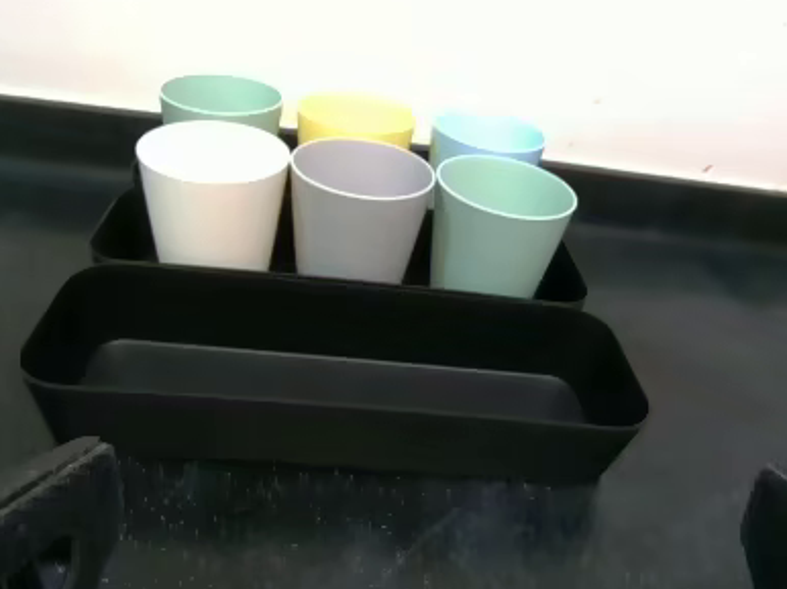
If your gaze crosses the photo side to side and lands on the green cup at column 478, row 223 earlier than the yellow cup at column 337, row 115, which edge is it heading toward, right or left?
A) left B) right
A)
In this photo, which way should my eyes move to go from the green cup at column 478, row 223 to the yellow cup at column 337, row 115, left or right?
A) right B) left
B)
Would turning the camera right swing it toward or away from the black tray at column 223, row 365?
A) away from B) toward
A)
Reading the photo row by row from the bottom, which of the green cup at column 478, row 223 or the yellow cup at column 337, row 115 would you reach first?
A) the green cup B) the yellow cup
A)
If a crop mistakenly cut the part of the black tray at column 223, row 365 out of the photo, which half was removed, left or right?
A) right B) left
B)
